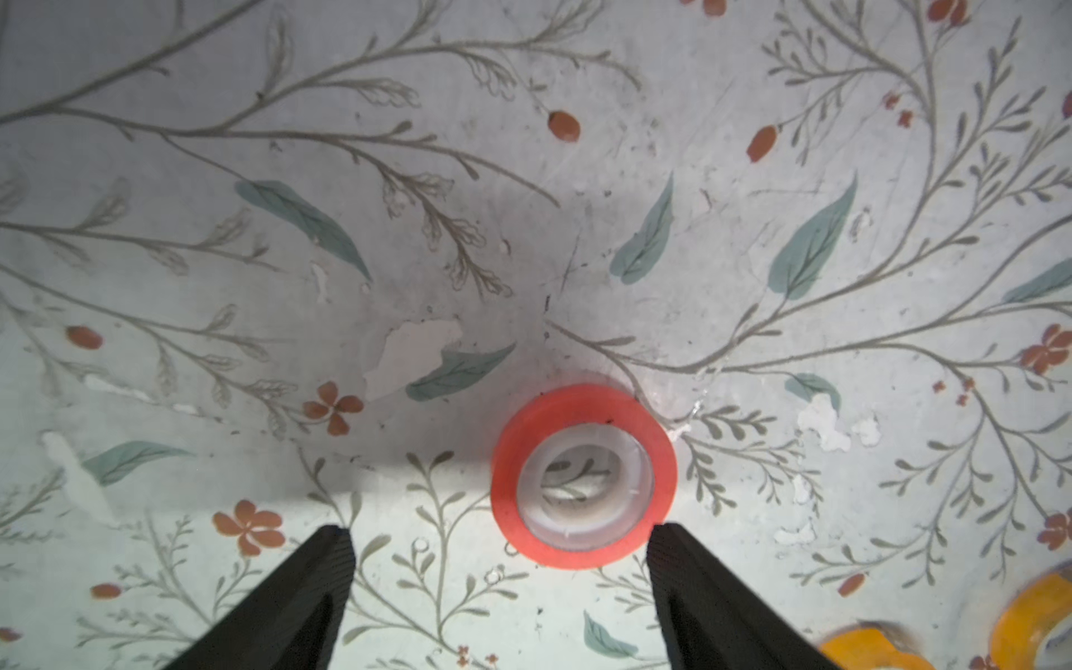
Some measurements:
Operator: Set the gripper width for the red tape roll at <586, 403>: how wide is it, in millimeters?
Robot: approximately 55 mm
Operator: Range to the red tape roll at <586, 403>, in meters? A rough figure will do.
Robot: approximately 0.10 m
